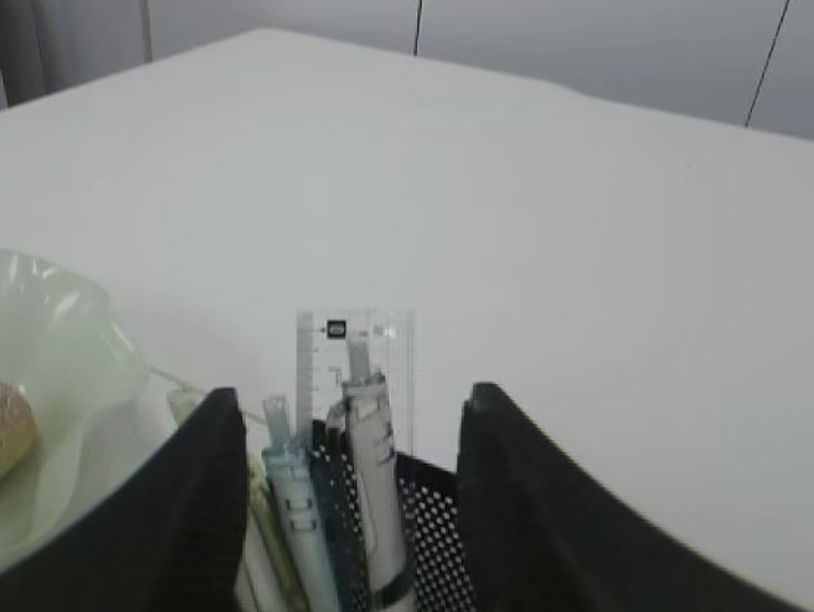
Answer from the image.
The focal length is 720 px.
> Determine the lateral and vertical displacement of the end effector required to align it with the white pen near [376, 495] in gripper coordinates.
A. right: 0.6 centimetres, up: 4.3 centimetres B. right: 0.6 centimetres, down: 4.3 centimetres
B. right: 0.6 centimetres, down: 4.3 centimetres
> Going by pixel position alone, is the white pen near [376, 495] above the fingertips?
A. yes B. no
B. no
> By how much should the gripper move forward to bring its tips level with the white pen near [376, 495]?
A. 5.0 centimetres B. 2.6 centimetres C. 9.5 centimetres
B. 2.6 centimetres
